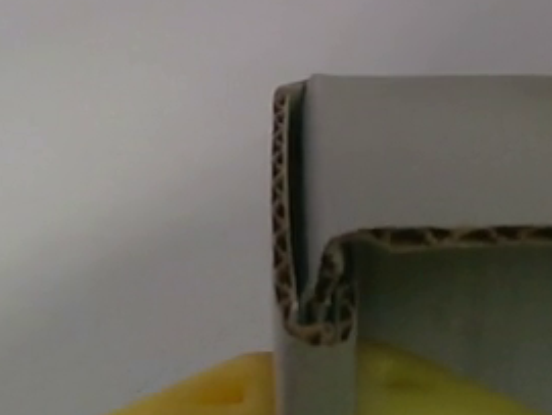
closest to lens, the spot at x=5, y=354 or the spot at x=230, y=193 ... The spot at x=5, y=354.
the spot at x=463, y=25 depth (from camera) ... 10.2 inches.
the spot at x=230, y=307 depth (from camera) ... 7.2 inches.
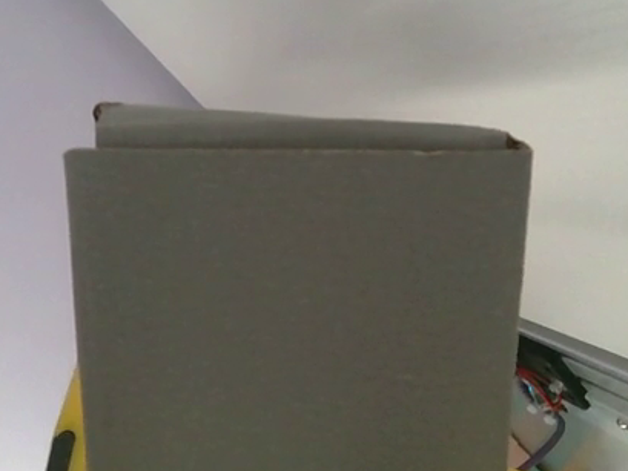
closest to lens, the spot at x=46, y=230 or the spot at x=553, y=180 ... The spot at x=553, y=180.
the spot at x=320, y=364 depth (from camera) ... 2.3 inches.
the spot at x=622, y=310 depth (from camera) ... 11.4 inches.
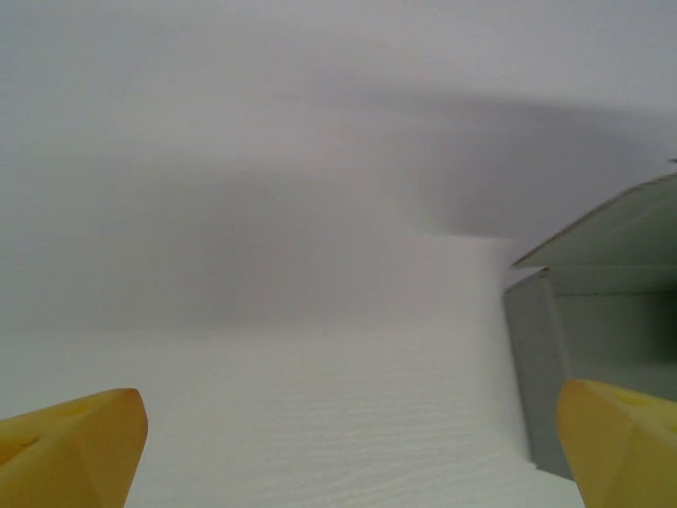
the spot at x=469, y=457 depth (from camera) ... 9.0 inches.
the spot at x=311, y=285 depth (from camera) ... 9.4 inches.
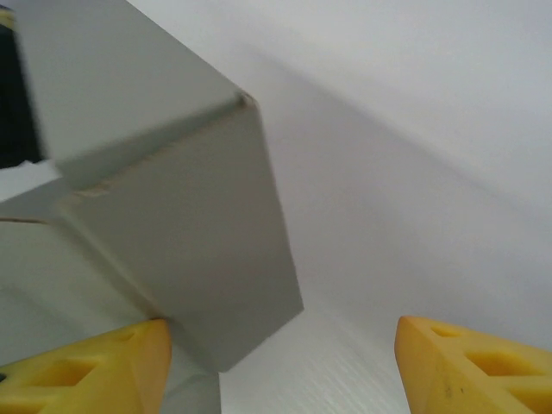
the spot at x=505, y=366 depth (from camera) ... 2.8 inches.
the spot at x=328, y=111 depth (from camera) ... 11.6 inches.
